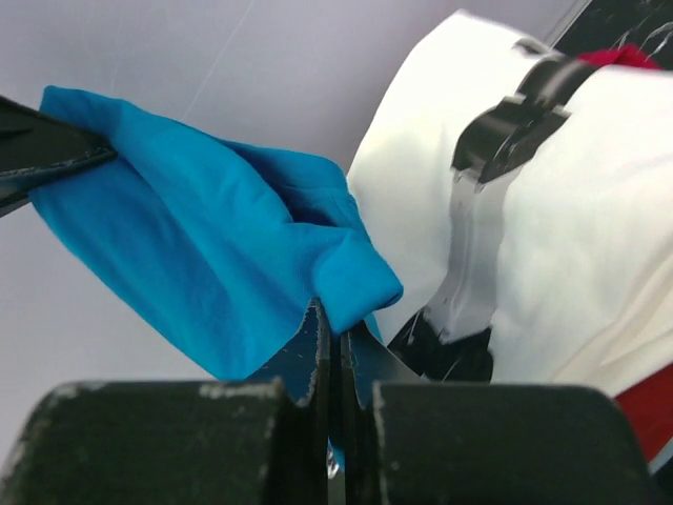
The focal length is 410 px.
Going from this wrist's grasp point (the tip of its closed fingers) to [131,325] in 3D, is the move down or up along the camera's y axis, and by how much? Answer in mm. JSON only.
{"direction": "down", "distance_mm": 49}

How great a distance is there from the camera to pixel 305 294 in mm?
148

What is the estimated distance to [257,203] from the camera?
168 millimetres

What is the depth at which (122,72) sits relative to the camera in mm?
287

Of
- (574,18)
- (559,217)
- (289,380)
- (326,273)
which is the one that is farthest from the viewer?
(574,18)

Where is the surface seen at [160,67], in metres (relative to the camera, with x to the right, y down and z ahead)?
(-0.130, -0.137, 0.295)

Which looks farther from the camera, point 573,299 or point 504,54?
point 504,54

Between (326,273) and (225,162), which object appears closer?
(326,273)

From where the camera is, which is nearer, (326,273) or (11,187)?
(326,273)

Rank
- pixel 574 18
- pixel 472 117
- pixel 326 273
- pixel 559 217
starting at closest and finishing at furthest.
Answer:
pixel 326 273, pixel 559 217, pixel 472 117, pixel 574 18

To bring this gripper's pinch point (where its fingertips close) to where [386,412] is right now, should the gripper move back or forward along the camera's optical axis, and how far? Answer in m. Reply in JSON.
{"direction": "back", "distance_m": 0.116}

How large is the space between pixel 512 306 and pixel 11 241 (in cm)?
36.2

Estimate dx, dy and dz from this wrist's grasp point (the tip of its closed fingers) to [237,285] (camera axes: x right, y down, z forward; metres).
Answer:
(-0.042, -0.007, 0.024)

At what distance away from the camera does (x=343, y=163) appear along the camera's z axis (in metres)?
0.410

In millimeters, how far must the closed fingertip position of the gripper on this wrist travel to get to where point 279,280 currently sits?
26

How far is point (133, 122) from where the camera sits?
20.6 cm

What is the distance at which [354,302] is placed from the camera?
12.0 centimetres

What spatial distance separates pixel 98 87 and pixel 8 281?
0.178 meters

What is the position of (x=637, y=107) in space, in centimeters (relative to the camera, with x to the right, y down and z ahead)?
(13.2, -6.6, 18.1)

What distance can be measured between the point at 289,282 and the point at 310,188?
4.8 centimetres

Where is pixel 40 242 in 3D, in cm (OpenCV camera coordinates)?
(-24.1, -1.2, 32.7)

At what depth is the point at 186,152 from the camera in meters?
0.191

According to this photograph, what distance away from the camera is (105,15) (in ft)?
0.870

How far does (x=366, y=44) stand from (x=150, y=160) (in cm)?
23.5

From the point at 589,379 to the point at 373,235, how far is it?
0.508 ft

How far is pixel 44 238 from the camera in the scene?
326 mm

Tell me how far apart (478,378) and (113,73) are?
1.003 ft
